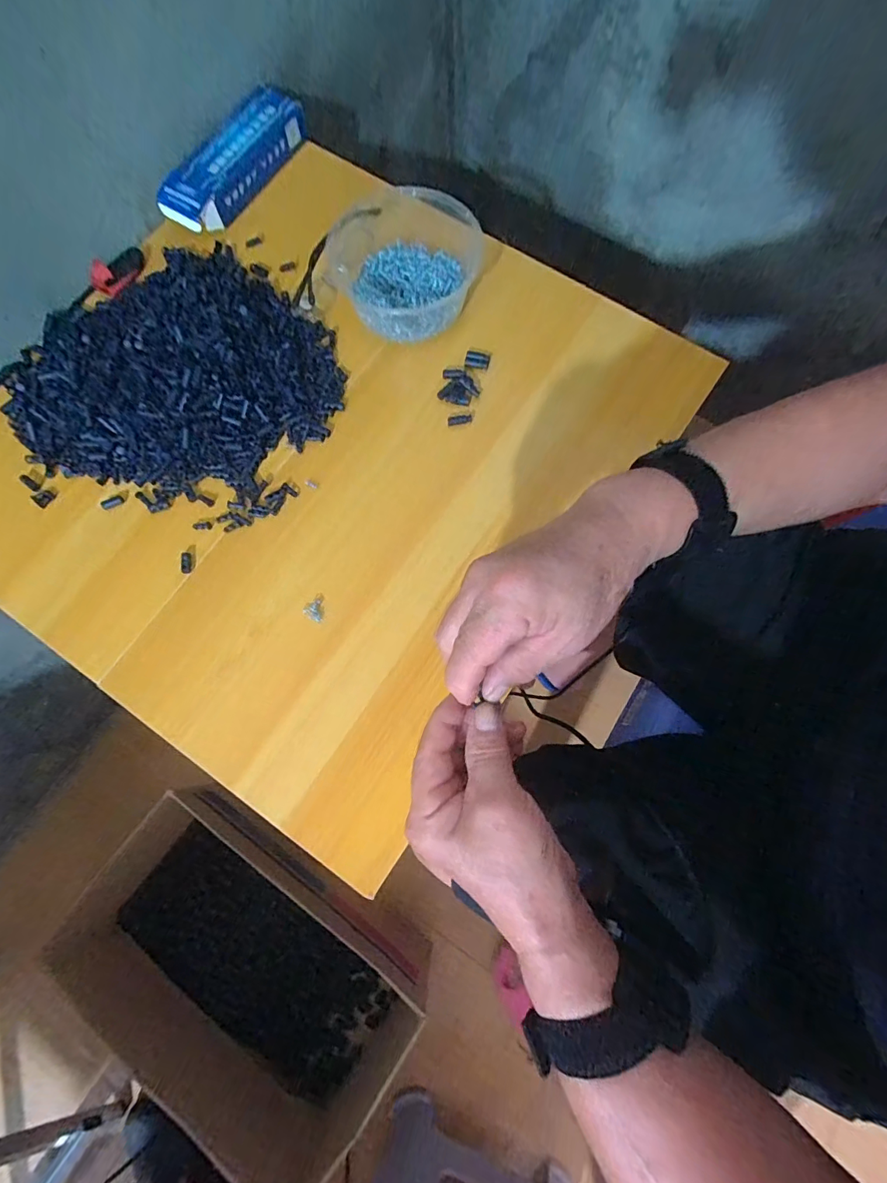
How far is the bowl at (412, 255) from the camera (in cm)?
46.0
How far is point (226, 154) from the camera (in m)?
0.470
